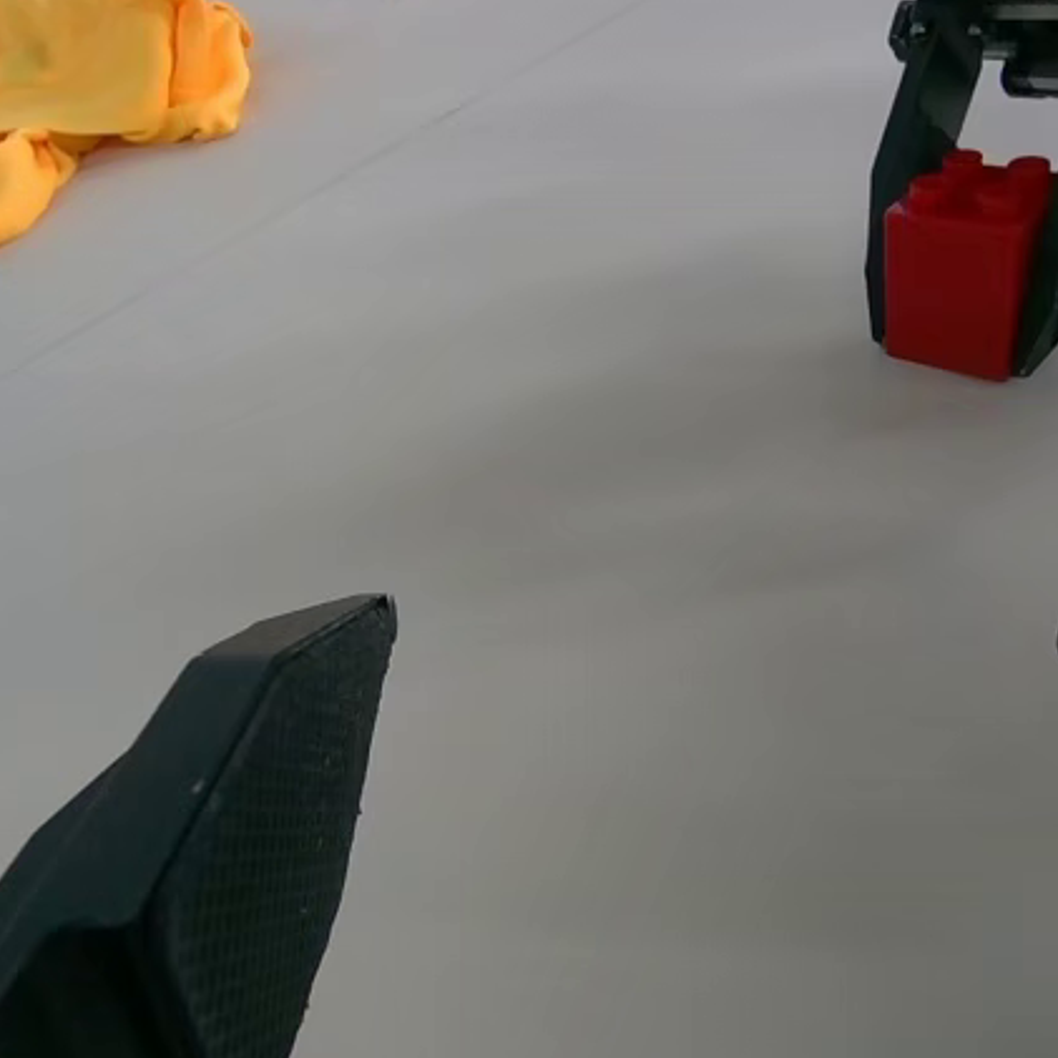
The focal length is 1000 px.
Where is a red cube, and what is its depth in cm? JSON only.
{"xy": [966, 262], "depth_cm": 22.3}
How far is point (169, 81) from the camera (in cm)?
48.3
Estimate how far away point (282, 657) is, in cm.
7.7
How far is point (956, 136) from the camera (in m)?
0.245
